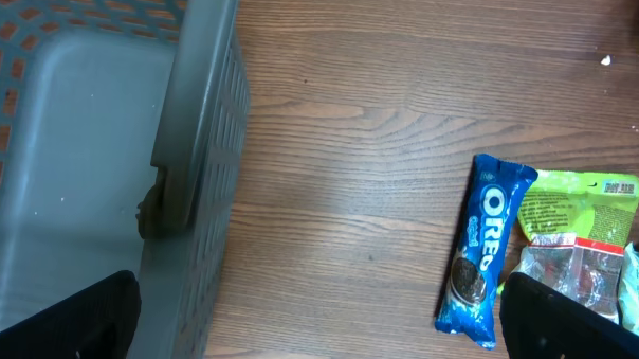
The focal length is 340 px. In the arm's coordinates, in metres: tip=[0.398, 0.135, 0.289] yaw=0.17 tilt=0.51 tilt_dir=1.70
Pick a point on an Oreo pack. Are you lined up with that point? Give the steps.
Oreo pack: at (503, 179)
Where the gripper would land: (309, 212)
Gap right in the image ~ 0.205 m
Gap up in the image ~ 0.038 m
Image right, in the arm's axes = (cos(yaw), sin(yaw)) = (cos(0.17), sin(0.17)) = (0.986, 0.169)
Image up, in the arm's axes = (-sin(yaw), cos(yaw)) = (-0.169, 0.986)
Move = gap right * image right + gap up * image up = 0.205 * (0.986, 0.169) + 0.038 * (-0.169, 0.986) = (0.196, 0.072) m
Target = tip + move = (0.398, 0.135) + (0.196, 0.072) = (0.594, 0.207) m
Distance to move = sqrt(0.196**2 + 0.072**2) = 0.209 m
Lined up (within 0.02 m)? 0.209 >= 0.02, so no
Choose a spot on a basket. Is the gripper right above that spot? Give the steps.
Basket: at (113, 85)
Where the gripper would land: (309, 212)
Gap right in the image ~ -0.221 m
Gap up in the image ~ 0.140 m
Image right, in the arm's axes = (cos(yaw), sin(yaw)) = (cos(0.17), sin(0.17)) = (0.986, 0.169)
Image up, in the arm's axes = (-sin(yaw), cos(yaw)) = (-0.169, 0.986)
Move = gap right * image right + gap up * image up = -0.221 * (0.986, 0.169) + 0.140 * (-0.169, 0.986) = (-0.242, 0.101) m
Target = tip + move = (0.398, 0.135) + (-0.242, 0.101) = (0.156, 0.236) m
Distance to move = sqrt((-0.242)**2 + 0.101**2) = 0.262 m
Lined up (within 0.02 m)? 0.262 >= 0.02, so no
